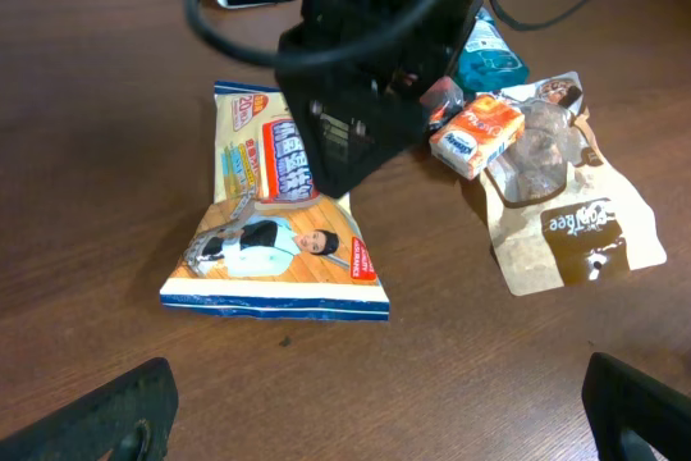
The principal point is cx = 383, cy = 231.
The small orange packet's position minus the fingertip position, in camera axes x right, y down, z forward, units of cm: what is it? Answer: 8.7, -12.7, 28.1
